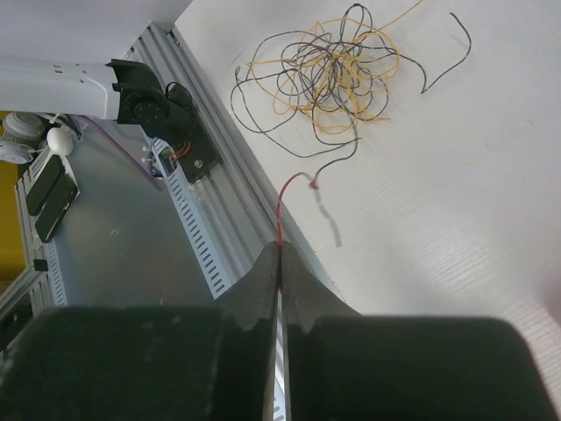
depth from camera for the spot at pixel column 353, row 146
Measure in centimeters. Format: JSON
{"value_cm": 43.3}
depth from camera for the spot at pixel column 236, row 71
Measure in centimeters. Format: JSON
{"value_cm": 56.7}
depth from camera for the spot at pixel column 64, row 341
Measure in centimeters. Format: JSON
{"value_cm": 3.2}
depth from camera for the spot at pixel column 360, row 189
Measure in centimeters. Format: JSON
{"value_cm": 41.8}
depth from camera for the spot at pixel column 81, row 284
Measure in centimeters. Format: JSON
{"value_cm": 66.6}
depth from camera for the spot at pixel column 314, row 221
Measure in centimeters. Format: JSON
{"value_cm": 44.1}
